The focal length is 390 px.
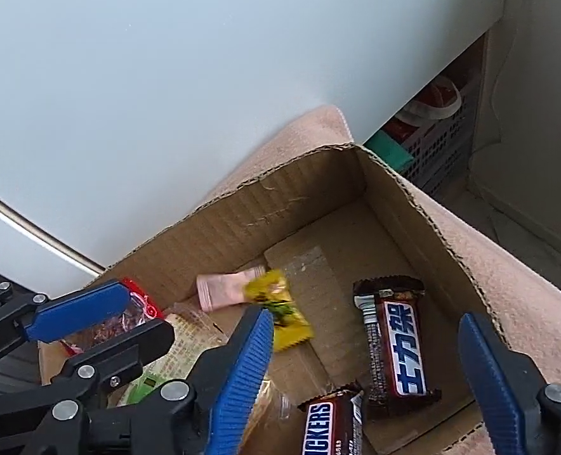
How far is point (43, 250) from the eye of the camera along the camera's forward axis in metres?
0.227

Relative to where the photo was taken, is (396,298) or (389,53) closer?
(396,298)

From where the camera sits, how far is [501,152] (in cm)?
67.8

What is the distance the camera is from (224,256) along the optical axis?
0.810 feet

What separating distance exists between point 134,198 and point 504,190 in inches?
30.47

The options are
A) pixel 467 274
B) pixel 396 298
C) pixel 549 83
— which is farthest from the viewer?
pixel 549 83

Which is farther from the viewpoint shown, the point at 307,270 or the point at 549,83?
the point at 549,83

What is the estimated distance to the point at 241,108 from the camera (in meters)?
0.275

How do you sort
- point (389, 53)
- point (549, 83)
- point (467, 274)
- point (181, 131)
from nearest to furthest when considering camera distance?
1. point (467, 274)
2. point (181, 131)
3. point (389, 53)
4. point (549, 83)

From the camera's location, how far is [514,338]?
19.0cm

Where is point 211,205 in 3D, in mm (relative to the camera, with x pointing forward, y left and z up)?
(223, 40, 12)

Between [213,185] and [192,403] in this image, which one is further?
[213,185]

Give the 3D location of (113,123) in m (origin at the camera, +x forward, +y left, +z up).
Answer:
(0.219, 0.104, 0.061)

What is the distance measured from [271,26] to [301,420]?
247 mm

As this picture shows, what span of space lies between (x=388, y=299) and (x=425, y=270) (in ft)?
0.086

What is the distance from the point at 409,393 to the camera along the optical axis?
0.174 metres

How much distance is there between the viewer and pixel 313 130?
1.009 ft

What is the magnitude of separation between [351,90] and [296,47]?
8.6 cm

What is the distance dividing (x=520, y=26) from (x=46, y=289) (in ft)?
2.049

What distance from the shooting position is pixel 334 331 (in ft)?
0.702

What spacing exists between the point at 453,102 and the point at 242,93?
0.401 metres

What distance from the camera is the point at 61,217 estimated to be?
0.744 feet

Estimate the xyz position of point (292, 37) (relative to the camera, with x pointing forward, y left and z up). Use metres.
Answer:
(0.261, -0.004, 0.137)
